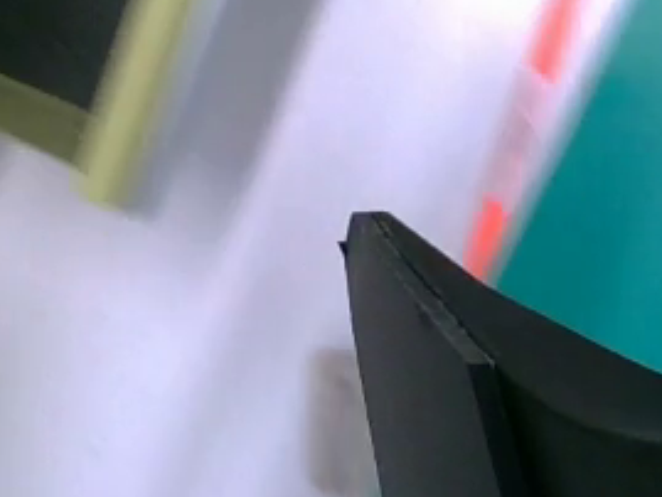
What is the distance between the camera and the spot at x=286, y=328?
approx. 15.2 inches

What is the distance between the camera and the spot at x=355, y=94?
approx. 14.3 inches

What is the distance between the camera and the spot at x=618, y=321?
approx. 14.2 inches

What is the distance between the camera and the spot at x=513, y=131?
approx. 14.0 inches

What is the distance between the camera and the spot at x=456, y=75?
approx. 14.0 inches

What is the distance between the camera and the spot at x=67, y=252?
approx. 15.6 inches

